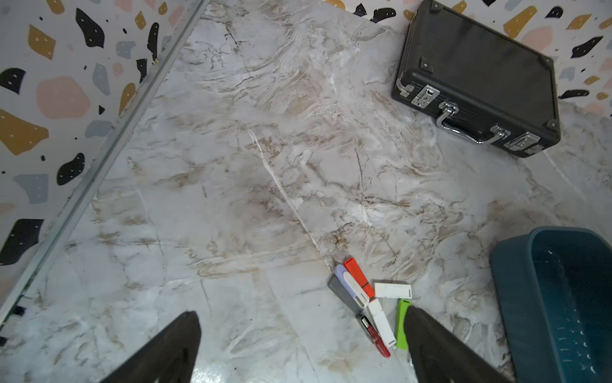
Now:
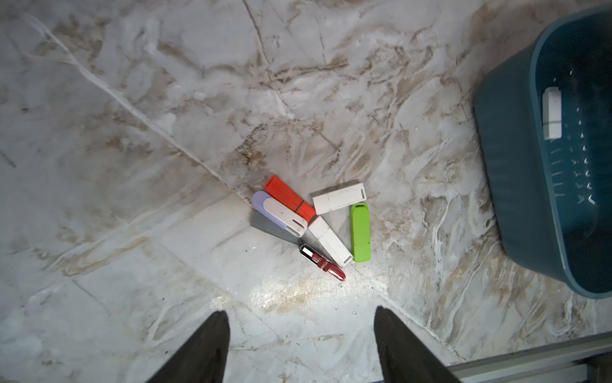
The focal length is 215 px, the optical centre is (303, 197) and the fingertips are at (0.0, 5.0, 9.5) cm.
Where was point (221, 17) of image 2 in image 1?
[343, 159]
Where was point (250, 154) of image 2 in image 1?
[339, 238]
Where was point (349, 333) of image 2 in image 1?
out of view
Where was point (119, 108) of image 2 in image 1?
[274, 186]
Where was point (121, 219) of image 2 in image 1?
[248, 250]
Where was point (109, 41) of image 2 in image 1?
[283, 153]
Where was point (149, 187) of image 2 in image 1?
[273, 236]
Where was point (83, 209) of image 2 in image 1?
[229, 235]
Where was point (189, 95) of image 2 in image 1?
[314, 192]
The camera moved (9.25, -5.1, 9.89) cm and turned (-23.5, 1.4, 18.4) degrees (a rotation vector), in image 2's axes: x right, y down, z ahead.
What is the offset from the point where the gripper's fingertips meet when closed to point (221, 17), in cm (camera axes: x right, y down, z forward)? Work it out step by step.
Match in image 1: (343, 159)
Lens distortion: small
With the camera's turn undone = (343, 159) rotated by (23.5, -1.4, -18.4) degrees = (312, 44)
Parallax in x = 312 − 221 = 91 px
Pixels from centre = 312 − 303 = 9 px
Depth = (focal length × move right − pixels from centre × move ahead) / parallax = (215 × 9.25 − 9 × 9.89) / 91 = (1988.75 − 89.01) / 91 = 1899.74 / 91 = 20.9 cm
Right of the camera ≈ -8.0 cm
Down from the camera ≈ -16.4 cm
Offset = (right, down, depth) − fingertips = (-8.0, -16.4, 20.9) − (0.0, 5.0, 9.5) = (-8.0, -21.4, 11.4) cm
Between the fingers? no
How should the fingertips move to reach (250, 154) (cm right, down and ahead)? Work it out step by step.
Match in image 1: (339, 238)
Lens distortion: small
With the camera's turn undone = (339, 238) rotated by (23.5, -1.4, -18.4) degrees = (331, 137)
Parallax in x = 331 − 250 = 81 px
Pixels from centre = 331 − 303 = 28 px
Depth = (focal length × move right − pixels from centre × move ahead) / parallax = (215 × 9.25 − 28 × 9.89) / 81 = (1988.75 − 276.92) / 81 = 1711.83 / 81 = 21.1 cm
Right of the camera ≈ -5.2 cm
Down from the camera ≈ -3.9 cm
Offset = (right, down, depth) − fingertips = (-5.2, -3.9, 21.1) − (0.0, 5.0, 9.5) = (-5.2, -8.9, 11.6) cm
Between the fingers? no
